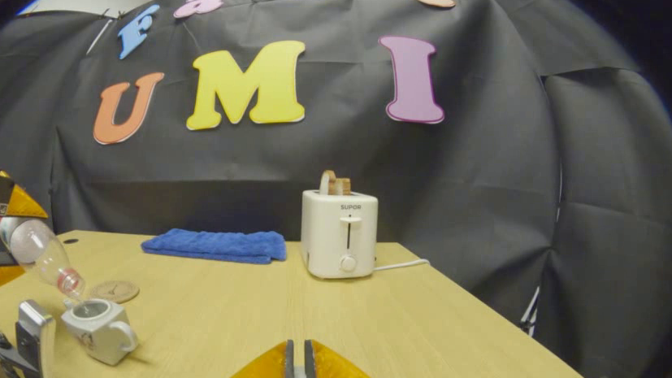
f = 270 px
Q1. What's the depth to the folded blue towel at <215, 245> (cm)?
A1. The camera is 57.1 centimeters from the folded blue towel at <215, 245>.

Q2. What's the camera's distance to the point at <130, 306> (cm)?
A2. The camera is 25.3 centimeters from the point at <130, 306>.

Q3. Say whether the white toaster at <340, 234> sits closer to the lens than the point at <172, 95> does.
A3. yes

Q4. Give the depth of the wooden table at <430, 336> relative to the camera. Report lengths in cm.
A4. Somewhere near 26.3 centimeters.

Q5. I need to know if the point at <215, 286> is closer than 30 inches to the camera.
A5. yes

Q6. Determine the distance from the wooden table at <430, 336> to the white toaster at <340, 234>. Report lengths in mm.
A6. Just about 248 millimeters.

